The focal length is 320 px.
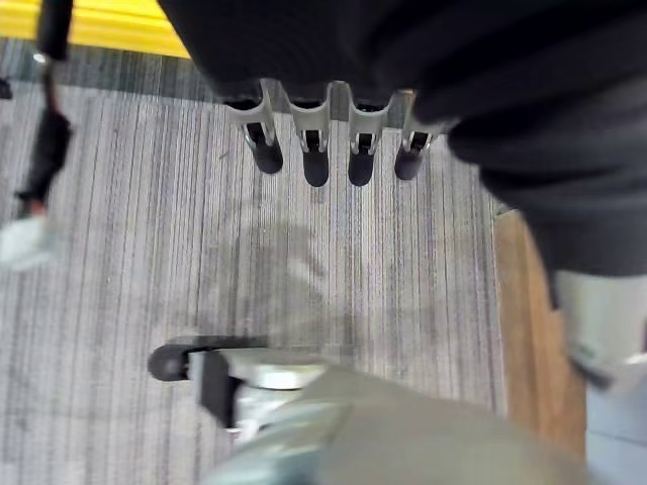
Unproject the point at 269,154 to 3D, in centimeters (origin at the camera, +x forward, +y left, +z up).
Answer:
(14.8, 2.8, 5.0)

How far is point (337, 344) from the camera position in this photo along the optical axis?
596mm

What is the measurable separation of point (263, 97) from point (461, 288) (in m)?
0.636

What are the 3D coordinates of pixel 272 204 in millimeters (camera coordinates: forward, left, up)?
(616, 113, 111)

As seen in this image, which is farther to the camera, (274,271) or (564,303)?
(274,271)

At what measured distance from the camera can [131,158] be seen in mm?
588

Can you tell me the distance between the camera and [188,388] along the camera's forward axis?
54.3 centimetres

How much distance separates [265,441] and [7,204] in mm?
638

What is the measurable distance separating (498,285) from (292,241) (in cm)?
44.0

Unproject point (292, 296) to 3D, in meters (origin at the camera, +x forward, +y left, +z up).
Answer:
(0.595, 0.071, -0.067)

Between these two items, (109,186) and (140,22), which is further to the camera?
(109,186)

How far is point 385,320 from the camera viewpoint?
619 millimetres

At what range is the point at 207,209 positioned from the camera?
59.4 centimetres

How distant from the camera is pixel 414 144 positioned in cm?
14.4

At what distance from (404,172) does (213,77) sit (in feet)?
0.389

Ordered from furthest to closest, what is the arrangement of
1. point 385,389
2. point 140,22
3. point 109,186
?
point 109,186 → point 140,22 → point 385,389

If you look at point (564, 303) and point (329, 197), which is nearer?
point (564, 303)

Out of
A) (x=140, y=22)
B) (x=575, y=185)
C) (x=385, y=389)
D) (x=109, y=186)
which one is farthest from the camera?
(x=109, y=186)

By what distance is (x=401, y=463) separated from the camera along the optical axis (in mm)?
177

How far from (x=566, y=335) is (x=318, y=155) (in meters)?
0.131

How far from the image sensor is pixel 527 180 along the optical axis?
0.198 ft

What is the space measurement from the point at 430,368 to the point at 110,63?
0.847 m

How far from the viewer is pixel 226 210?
1.969ft
